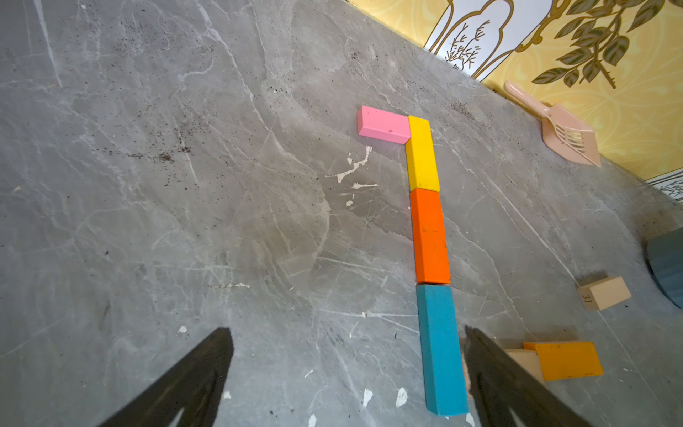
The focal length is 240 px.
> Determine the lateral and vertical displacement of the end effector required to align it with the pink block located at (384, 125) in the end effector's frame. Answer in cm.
4.6 centimetres right, then 4.4 centimetres up
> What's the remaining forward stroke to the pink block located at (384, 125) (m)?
Approx. 0.215 metres
